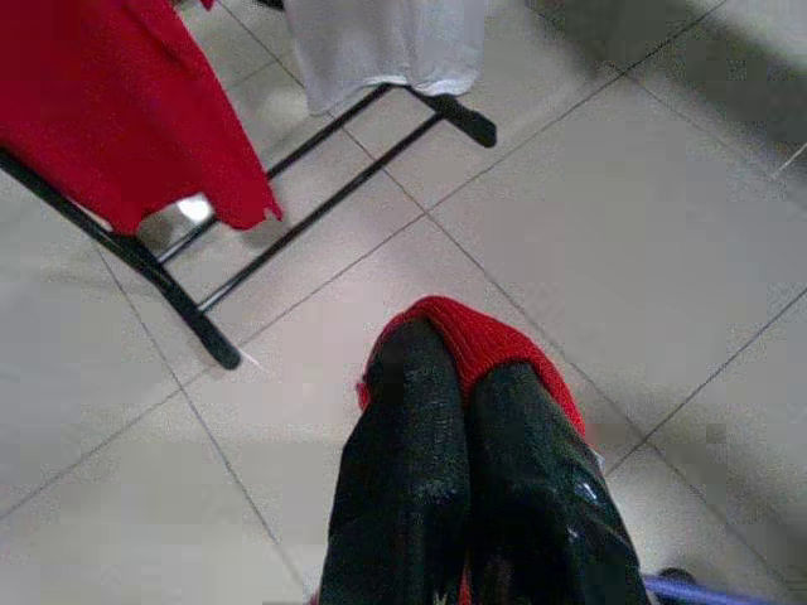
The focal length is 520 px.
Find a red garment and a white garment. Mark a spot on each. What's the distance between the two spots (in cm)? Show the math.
Red garment: pixel (116, 110), depth ~ 57.2 cm
White garment: pixel (354, 44), depth ~ 94.3 cm
Offset across the image ~ 34.6 cm
Depth offset = 94.3 - 57.2 = 37.1 cm
Straight-line distance = sqrt(offset across the image**2 + depth offset**2) = sqrt(34.6**2 + 37.1**2) = 50.7 cm
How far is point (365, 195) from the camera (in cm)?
101.1
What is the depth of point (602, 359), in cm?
86.7
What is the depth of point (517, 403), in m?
0.066
